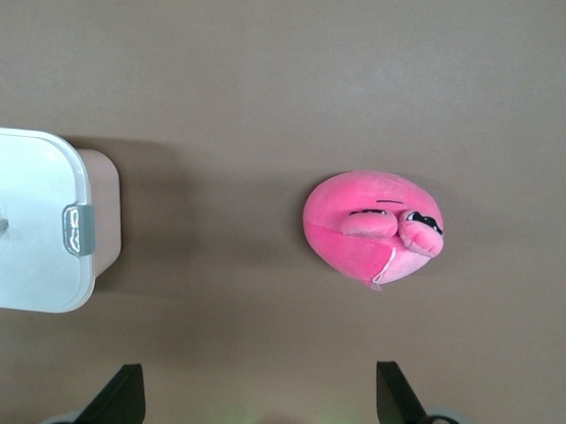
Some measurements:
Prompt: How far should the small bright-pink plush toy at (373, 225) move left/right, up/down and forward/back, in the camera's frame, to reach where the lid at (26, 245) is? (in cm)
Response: 42.9 centimetres to the left, 2.6 centimetres down and 8.2 centimetres forward.

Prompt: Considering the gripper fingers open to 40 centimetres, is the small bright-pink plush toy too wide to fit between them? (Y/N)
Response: N.

